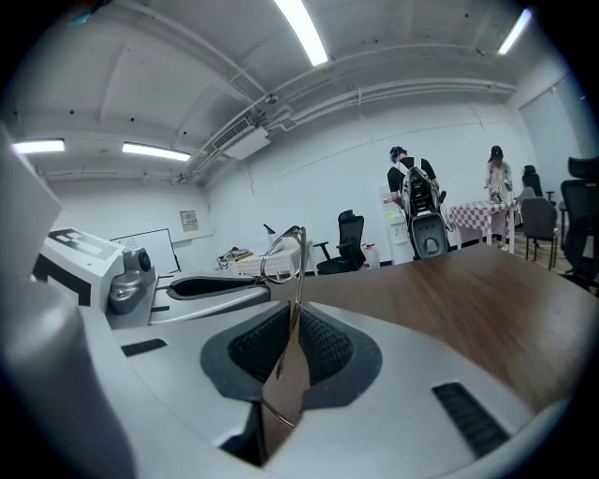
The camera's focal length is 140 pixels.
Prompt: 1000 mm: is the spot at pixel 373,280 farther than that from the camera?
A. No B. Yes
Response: A.

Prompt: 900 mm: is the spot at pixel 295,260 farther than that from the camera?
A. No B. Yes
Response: B.

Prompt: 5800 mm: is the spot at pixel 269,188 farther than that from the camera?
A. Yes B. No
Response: B.

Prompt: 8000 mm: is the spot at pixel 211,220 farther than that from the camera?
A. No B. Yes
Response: A.

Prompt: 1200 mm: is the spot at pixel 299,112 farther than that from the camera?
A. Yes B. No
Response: A.

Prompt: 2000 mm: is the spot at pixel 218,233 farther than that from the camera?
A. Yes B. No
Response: A.

